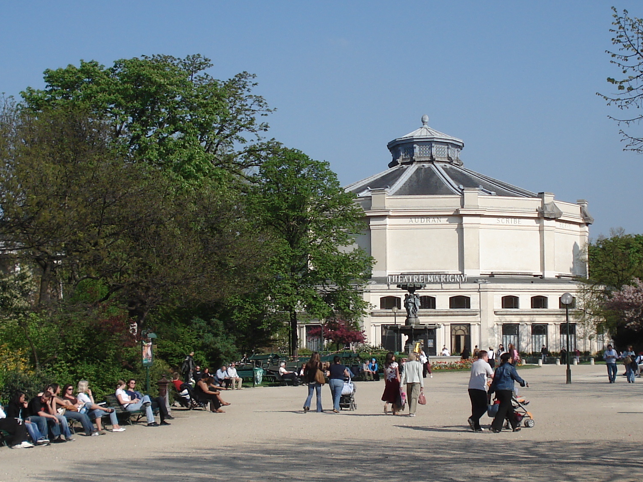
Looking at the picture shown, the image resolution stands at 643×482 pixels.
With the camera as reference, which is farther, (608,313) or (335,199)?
(608,313)

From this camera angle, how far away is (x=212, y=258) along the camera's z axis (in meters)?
33.9

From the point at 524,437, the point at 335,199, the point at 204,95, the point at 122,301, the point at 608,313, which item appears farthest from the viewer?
the point at 608,313

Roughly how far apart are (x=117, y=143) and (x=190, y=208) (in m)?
5.59

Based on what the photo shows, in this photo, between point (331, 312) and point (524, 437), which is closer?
point (524, 437)

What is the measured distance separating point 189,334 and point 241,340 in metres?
14.9

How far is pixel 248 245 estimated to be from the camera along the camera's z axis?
36.6 metres

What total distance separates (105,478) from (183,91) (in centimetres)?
2839

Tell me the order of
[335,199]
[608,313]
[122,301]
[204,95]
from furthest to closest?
[608,313] → [335,199] → [204,95] → [122,301]

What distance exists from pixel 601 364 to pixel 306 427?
54434 mm

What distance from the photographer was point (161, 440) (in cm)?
1811

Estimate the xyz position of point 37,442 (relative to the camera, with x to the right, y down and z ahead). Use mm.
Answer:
(-5259, 3751, 17498)

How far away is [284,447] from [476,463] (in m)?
4.02

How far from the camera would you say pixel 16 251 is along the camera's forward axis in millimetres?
30498

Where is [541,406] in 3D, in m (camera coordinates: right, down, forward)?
(6.07, 4.57, 25.36)

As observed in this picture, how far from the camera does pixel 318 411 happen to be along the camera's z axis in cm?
2465

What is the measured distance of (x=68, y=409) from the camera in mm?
19496

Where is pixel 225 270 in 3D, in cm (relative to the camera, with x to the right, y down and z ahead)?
(-362, 116, 3575)

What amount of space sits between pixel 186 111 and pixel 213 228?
6229mm

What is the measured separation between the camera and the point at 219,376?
38.8m

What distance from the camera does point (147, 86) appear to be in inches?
1524

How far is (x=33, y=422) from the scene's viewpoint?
57.6ft

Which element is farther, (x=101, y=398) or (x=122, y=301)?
(x=122, y=301)
